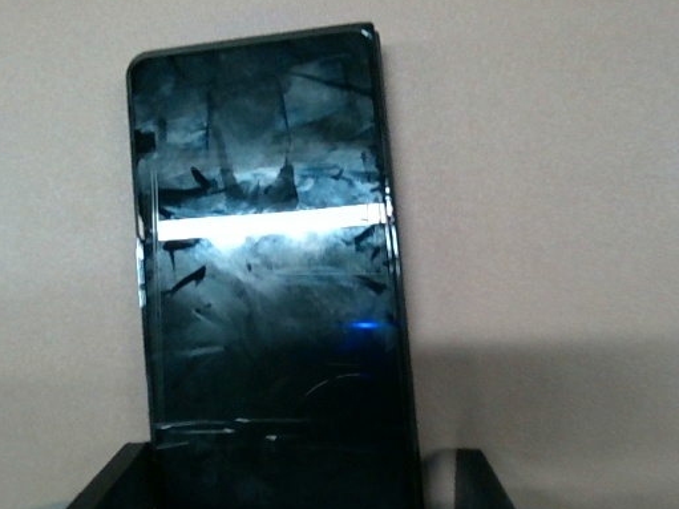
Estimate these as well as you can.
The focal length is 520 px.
Depth reading at the long phone seen at (269, 322)? Report lengths in m. Reply in plain English. Answer: 0.136m.
Is the long phone seen at (269, 322) higher or lower than the gripper's aim point in the wrist camera, and by what distance? Report lengths in m. Reply in plain English. Answer: Approximately 0.049m up.
How much lateral travel brings the tool tip in line with the long phone seen at (269, 322)? Report lengths in m. Reply in plain English. Answer: 0.009m left, more or less.
